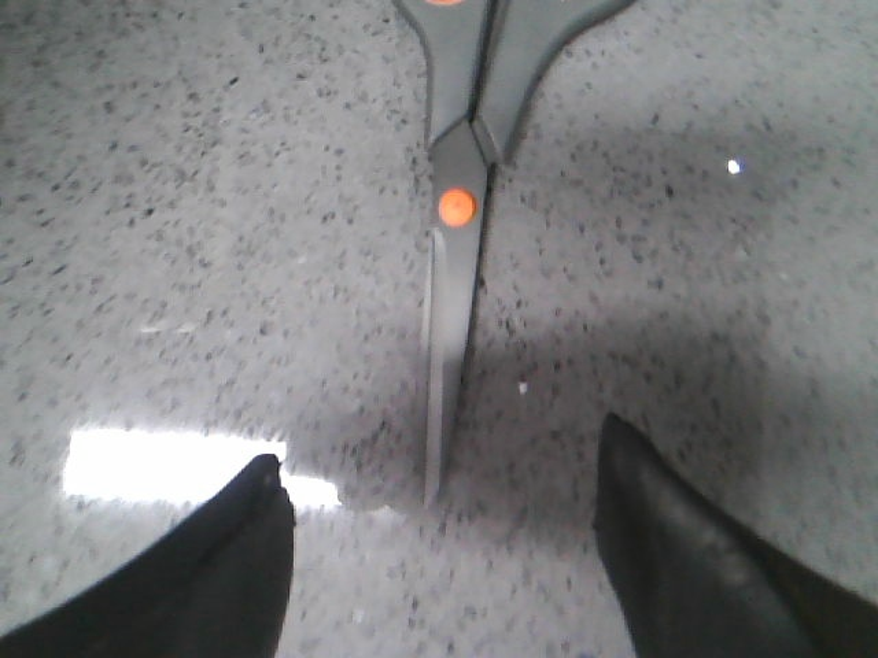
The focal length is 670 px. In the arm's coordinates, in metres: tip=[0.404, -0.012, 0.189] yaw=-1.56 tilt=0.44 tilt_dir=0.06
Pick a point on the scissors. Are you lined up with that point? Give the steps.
Scissors: pixel (489, 48)
Where the gripper would land: (456, 447)
Gap right in the picture ≈ 0.012 m
Gap up in the picture ≈ 0.112 m
Picture right, in the arm's axes = (cos(yaw), sin(yaw)) = (cos(-1.56), sin(-1.56)) = (0.011, -1.000)
Picture up, in the arm's axes = (-sin(yaw), cos(yaw)) = (1.000, 0.011)
Move = gap right × picture right + gap up × picture up = 0.012 × (0.011, -1.000) + 0.112 × (1.000, 0.011) = (0.112, -0.011) m
Goal = tip + move = (0.404, -0.012) + (0.112, -0.011) = (0.516, -0.023) m
Distance to move = √(0.112² + (-0.011)²) = 0.113 m
Lined up (within 0.02 m)? 0.113 ≥ 0.02, so no
